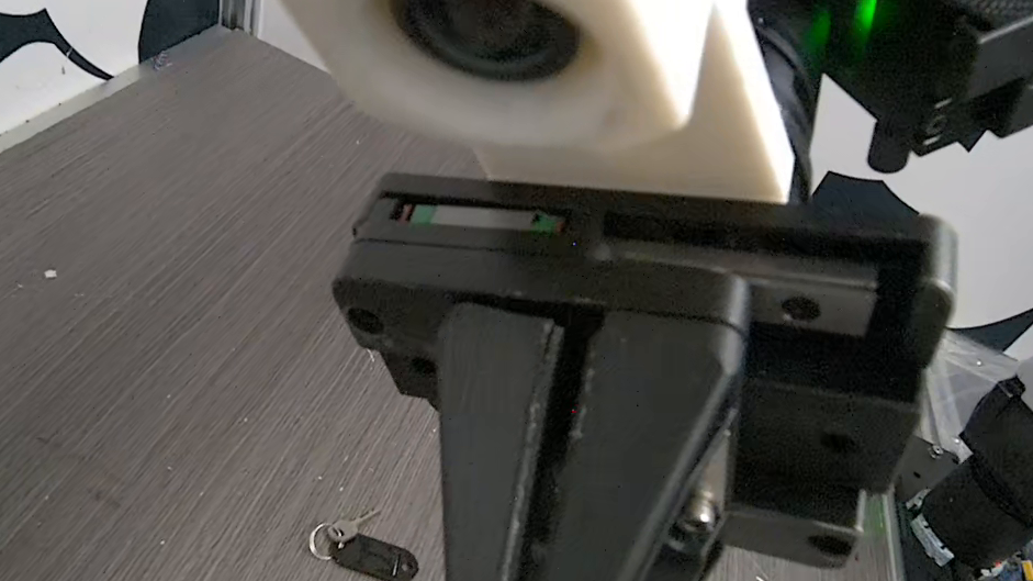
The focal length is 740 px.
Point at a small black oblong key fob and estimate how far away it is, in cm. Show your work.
Pixel: (372, 557)
Endpoints: (336, 544), (416, 572)
Size in pixels = √((416 − 336)² + (572 − 544)²) = 85 px
Actual size ≈ 4.7 cm
Distance = focal length × actual size / size in pixels = 740 × 4.7 / 85 = 40.9 cm
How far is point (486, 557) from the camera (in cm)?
10.7
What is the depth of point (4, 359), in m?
0.427
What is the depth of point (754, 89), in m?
0.086
